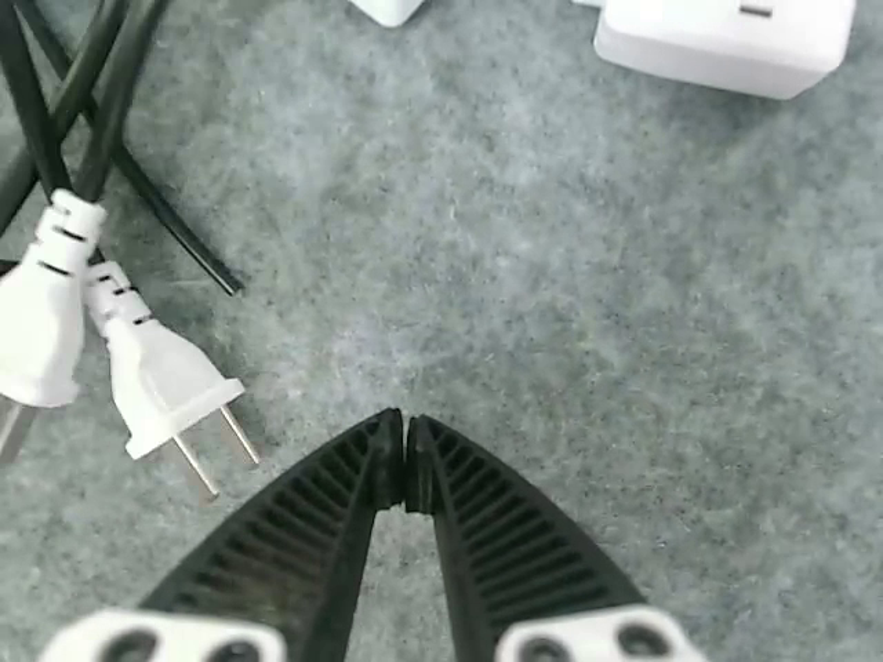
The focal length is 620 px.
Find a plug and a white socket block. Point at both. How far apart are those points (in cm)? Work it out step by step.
Plug: at (167, 385), depth ≈ 13.4 cm
White socket block: at (770, 48), depth ≈ 12.8 cm
Offset in the image plane ≈ 14.5 cm
Depth offset = 13.4 − 12.8 = 0.6 cm
Distance = √(offset in the image plane² + depth offset²) = √(14.5² + 0.6²) = 14.5 cm
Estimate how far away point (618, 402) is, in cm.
15.2
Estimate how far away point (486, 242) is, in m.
0.15
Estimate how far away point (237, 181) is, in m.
0.14
